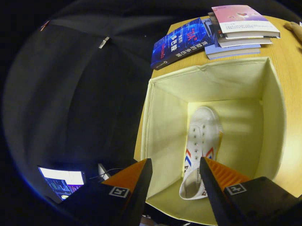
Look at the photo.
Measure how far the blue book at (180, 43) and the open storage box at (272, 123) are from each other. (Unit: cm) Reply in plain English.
Straight-line distance, the blue book at (180, 43) to the open storage box at (272, 123): 39.2 centimeters.
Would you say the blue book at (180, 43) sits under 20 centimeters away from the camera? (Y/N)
N
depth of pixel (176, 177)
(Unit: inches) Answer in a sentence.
From the lens, pixel (176, 177) is about 10.3 inches away.
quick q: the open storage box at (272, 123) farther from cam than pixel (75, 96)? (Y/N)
N
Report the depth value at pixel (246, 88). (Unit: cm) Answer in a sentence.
The distance from the camera to pixel (246, 88) is 15.6 centimeters.
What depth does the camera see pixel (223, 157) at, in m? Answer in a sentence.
The z-distance from the camera to pixel (223, 157) is 0.234 meters.
